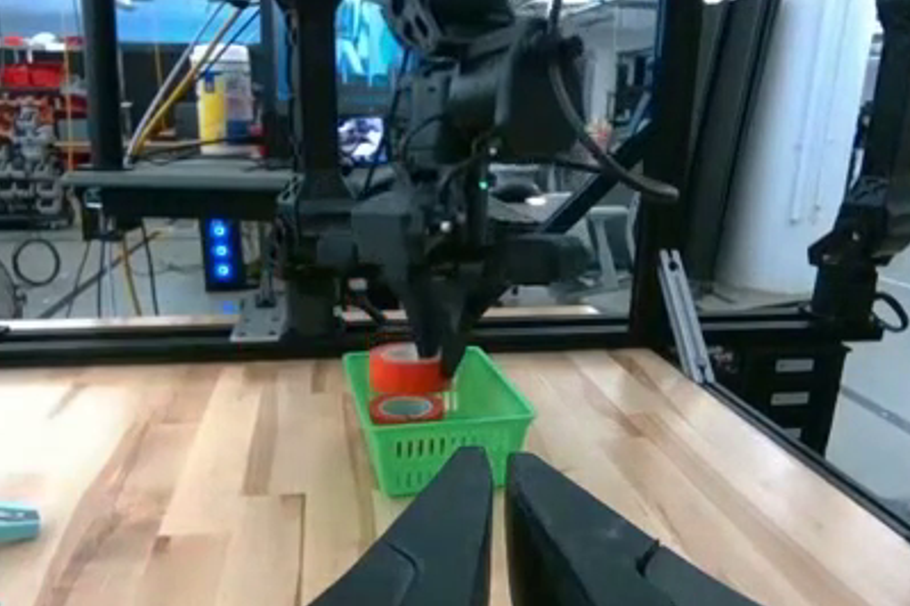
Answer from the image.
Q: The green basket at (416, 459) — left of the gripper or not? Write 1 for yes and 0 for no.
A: 1
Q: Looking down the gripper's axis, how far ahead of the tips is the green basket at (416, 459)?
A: Around 34.6 centimeters to go.
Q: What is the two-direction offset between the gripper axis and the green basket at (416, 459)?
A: Go 2.1 centimeters left and 18.0 centimeters down.
